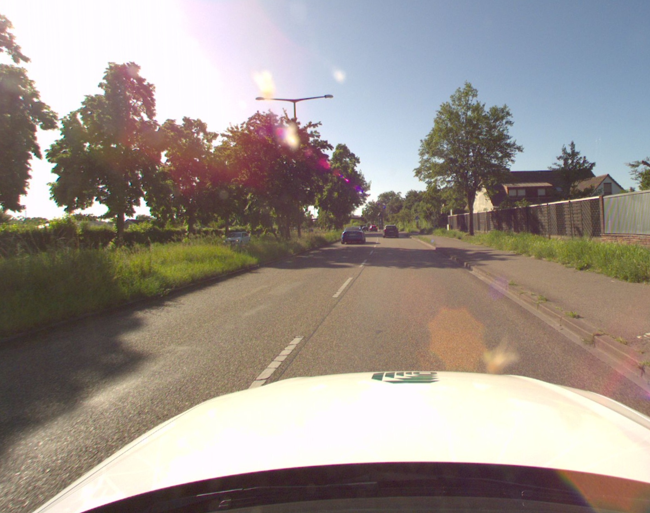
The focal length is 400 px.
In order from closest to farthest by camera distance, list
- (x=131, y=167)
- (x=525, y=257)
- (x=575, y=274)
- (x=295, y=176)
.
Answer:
1. (x=575, y=274)
2. (x=525, y=257)
3. (x=295, y=176)
4. (x=131, y=167)

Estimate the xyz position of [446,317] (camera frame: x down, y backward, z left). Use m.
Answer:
(0.98, -6.29, -1.99)

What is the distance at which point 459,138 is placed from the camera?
86.6 ft

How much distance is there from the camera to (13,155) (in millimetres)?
21460

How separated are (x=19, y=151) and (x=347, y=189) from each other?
4095 centimetres

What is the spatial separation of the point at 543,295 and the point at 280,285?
652 cm

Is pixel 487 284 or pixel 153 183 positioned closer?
pixel 487 284

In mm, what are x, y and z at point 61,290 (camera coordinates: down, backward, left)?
(528, -8050, 4455)

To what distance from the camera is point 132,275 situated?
971 centimetres

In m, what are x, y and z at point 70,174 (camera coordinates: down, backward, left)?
(-5.77, -30.85, 16.98)

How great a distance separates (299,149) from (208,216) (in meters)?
23.9

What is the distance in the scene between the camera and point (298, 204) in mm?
29030

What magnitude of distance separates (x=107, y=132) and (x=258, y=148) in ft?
49.4

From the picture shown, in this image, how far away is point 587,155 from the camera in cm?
2260

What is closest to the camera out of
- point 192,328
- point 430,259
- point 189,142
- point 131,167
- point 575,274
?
point 192,328

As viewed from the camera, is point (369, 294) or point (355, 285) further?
point (355, 285)

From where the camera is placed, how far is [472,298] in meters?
7.76

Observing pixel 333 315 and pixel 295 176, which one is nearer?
pixel 333 315

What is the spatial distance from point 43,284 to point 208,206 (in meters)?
40.4

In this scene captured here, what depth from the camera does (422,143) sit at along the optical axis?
103 ft

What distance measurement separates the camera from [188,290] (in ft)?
34.8

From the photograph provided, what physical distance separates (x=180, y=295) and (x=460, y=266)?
28.3 feet

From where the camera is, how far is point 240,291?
10.3 meters
